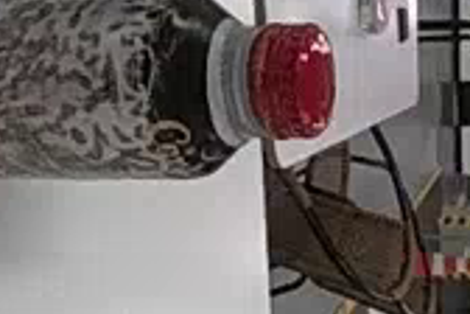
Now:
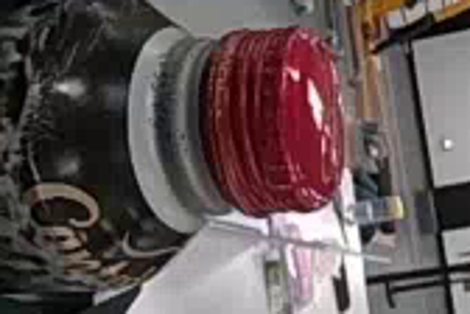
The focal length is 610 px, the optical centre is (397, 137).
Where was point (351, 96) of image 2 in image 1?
out of view
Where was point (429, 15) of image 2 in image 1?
out of view
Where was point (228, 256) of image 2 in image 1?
out of view
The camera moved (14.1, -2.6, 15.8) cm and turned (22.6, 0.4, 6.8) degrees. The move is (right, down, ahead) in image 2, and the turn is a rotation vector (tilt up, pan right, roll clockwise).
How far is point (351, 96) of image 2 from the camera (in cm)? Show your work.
In image 1: out of view, so can't triangulate
Estimated depth: about 485.5 cm
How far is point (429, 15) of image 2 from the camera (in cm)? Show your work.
In image 1: out of view, so can't triangulate
Estimated depth: about 587.7 cm
